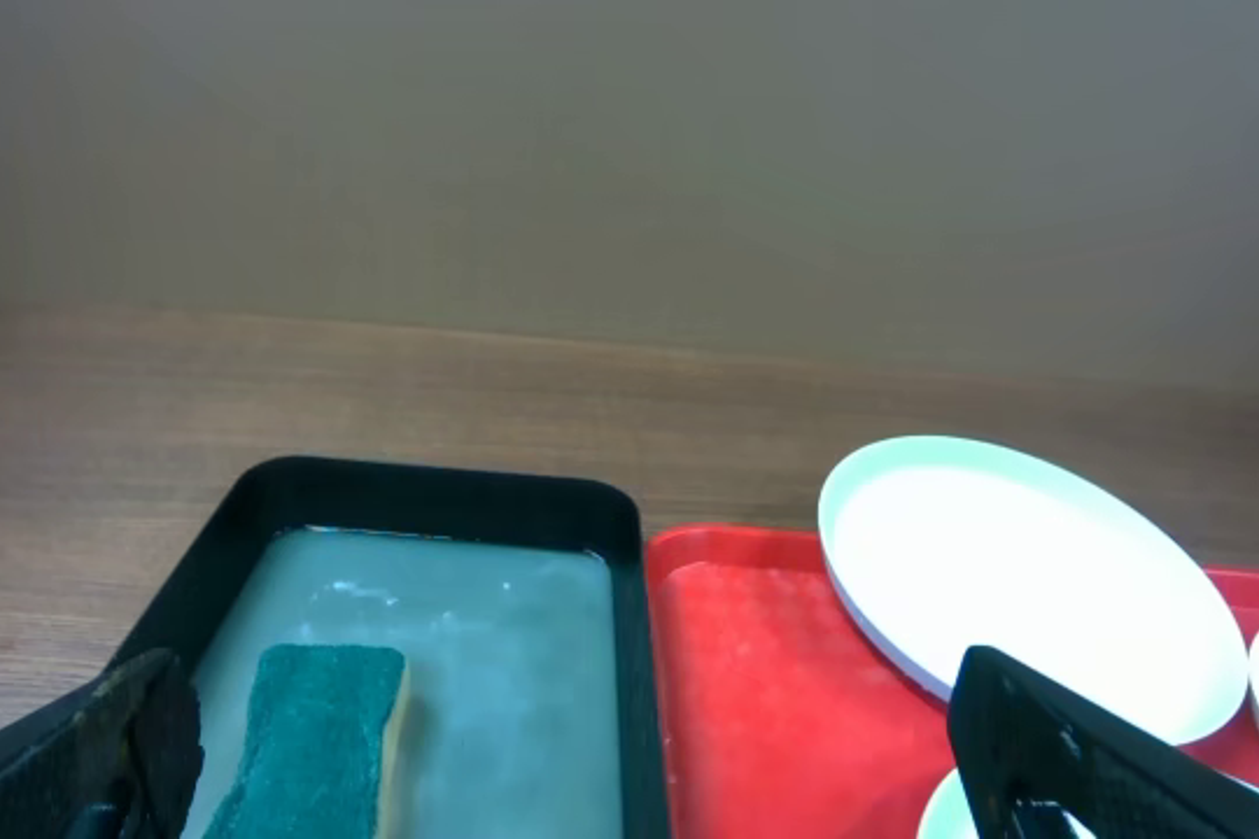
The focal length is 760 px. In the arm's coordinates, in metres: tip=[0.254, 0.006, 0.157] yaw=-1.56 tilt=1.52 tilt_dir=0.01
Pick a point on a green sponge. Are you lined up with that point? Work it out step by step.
Green sponge: at (327, 702)
Spot straight below the gripper: below the picture
Offset right in the picture ≈ -0.072 m
Offset up in the picture ≈ 0.113 m
Picture right, in the arm's axes = (cos(yaw), sin(yaw)) = (cos(-1.56), sin(-1.56)) = (0.011, -1.000)
Picture up, in the arm's axes = (-sin(yaw), cos(yaw)) = (1.000, 0.011)
Move = offset right * picture right + offset up * picture up = -0.072 * (0.011, -1.000) + 0.113 * (1.000, 0.011) = (0.112, 0.073) m
New position = tip + move = (0.254, 0.006) + (0.112, 0.073) = (0.366, 0.079) m
Distance to move = sqrt(0.112^2 + 0.073^2) = 0.134 m
Lined up (within 0.02 m)? 0.134 >= 0.02, so no
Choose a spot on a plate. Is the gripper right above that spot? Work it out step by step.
Plate: at (985, 551)
Spot straight below the gripper: below the picture
Offset right in the picture ≈ 0.237 m
Offset up in the picture ≈ 0.252 m
Picture right, in the arm's axes = (cos(yaw), sin(yaw)) = (cos(-1.56), sin(-1.56)) = (0.011, -1.000)
Picture up, in the arm's axes = (-sin(yaw), cos(yaw)) = (1.000, 0.011)
Move = offset right * picture right + offset up * picture up = 0.237 * (0.011, -1.000) + 0.252 * (1.000, 0.011) = (0.255, -0.234) m
New position = tip + move = (0.254, 0.006) + (0.255, -0.234) = (0.509, -0.228) m
Distance to move = sqrt(0.255^2 + (-0.234)^2) = 0.346 m
Lined up (within 0.02 m)? 0.346 >= 0.02, so no
